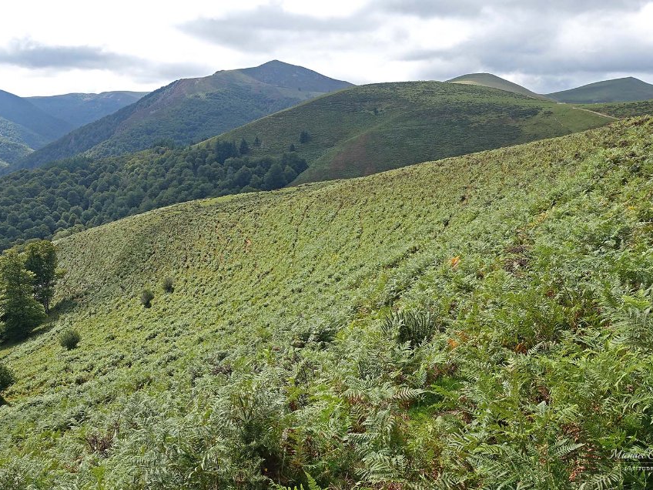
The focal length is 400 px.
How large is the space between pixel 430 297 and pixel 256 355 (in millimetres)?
6009

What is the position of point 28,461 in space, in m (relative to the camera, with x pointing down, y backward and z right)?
(4.08, -6.94, -5.62)

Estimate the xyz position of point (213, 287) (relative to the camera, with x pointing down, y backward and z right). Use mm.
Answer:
(3907, -35441, -10362)

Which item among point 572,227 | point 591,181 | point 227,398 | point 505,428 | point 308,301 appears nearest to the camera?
point 505,428

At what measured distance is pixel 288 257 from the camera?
110 ft

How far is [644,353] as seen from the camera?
5238mm

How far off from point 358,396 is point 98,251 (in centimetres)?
5988

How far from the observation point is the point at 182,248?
1894 inches

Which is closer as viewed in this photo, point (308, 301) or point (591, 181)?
point (591, 181)

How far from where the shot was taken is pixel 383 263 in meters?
20.0

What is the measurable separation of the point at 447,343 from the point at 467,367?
1438mm

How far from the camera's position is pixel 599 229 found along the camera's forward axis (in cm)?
1080

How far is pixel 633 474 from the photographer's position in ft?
12.0

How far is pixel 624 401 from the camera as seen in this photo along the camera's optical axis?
169 inches

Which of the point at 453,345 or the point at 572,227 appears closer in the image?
the point at 453,345

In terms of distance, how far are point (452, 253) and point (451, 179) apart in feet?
60.4

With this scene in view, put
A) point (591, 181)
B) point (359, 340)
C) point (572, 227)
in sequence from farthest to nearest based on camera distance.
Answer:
point (591, 181)
point (572, 227)
point (359, 340)

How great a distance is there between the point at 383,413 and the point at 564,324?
3.73 m

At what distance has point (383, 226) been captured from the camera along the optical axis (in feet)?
99.0

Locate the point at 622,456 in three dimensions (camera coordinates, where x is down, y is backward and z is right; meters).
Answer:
(1.85, -3.80, 2.56)

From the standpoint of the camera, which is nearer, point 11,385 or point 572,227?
point 572,227

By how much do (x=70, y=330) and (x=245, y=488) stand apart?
3658 centimetres

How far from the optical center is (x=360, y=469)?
477cm
